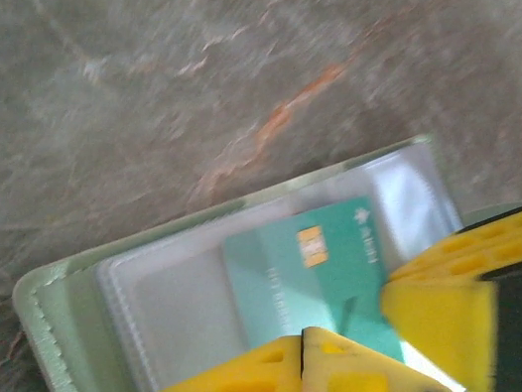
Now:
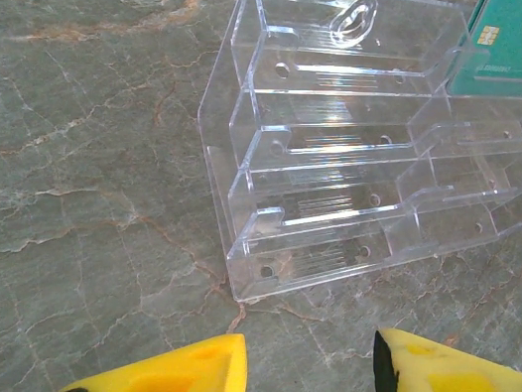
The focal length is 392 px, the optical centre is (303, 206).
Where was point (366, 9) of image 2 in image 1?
out of view
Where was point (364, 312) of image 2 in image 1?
out of view
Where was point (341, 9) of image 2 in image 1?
out of view
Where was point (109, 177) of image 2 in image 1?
out of view
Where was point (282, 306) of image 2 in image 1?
out of view
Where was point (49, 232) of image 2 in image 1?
out of view
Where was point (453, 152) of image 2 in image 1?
out of view
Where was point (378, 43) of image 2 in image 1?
out of view
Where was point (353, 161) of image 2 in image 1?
out of view
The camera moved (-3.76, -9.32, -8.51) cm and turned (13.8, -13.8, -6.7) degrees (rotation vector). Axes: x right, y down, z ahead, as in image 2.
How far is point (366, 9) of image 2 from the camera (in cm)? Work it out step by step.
Same point in image 1: out of view, so can't triangulate
Depth by eye ≈ 15.1 cm
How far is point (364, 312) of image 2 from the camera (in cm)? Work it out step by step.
Same point in image 1: out of view, so can't triangulate
Depth by eye ≈ 21.8 cm
